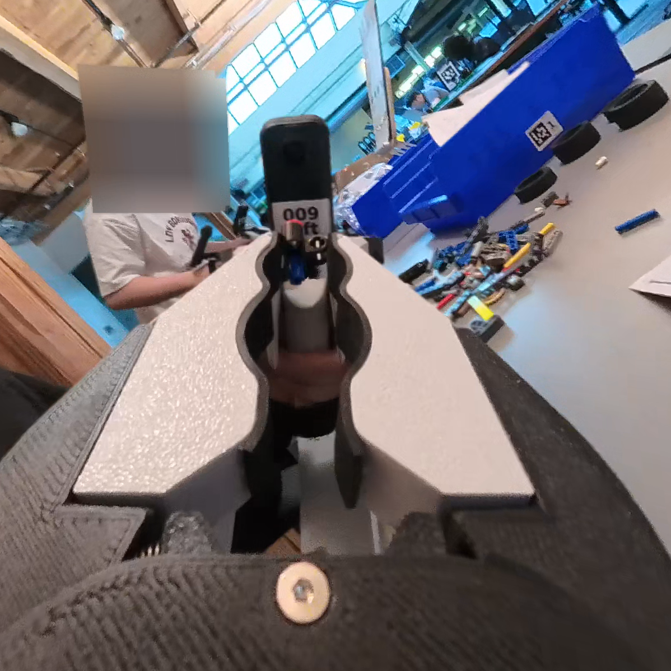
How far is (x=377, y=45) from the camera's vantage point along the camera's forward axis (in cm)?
126.5

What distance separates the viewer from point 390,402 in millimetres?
80

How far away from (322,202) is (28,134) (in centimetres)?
524.7

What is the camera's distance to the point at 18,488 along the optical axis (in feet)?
0.209

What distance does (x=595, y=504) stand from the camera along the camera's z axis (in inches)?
2.71

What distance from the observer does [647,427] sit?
0.621ft

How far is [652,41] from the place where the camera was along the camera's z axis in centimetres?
62.5

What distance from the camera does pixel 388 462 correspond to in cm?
7.1

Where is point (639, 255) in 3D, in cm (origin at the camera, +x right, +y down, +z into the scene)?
(17.5, -5.1, 27.3)

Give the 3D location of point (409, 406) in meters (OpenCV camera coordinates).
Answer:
(0.012, 0.011, 0.080)

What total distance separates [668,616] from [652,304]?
219 millimetres

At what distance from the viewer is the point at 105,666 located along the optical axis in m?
0.047

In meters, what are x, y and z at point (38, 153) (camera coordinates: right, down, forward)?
(-3.231, -1.991, 4.413)

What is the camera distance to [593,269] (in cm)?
29.6
